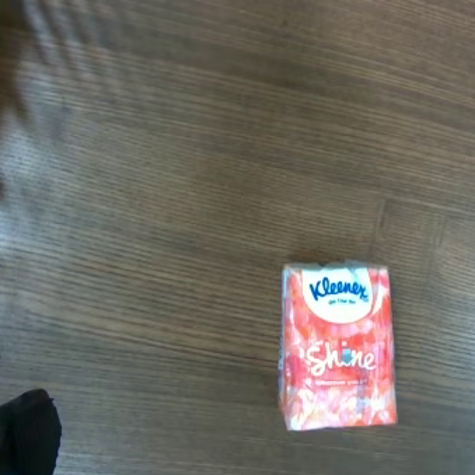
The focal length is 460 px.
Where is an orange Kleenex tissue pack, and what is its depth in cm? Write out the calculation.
Pixel: (336, 348)
Opposite edges: (333, 264), (338, 426)
Apparent size = sqrt((338 - 333)^2 + (426 - 264)^2) = 162 px
Real size ≈ 7.4 cm
Distance = focal length * real size / apparent size = 460 * 7.4 / 162 = 21.0 cm
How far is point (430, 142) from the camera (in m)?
0.253
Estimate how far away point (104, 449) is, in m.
0.217
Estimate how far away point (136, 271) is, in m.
0.221
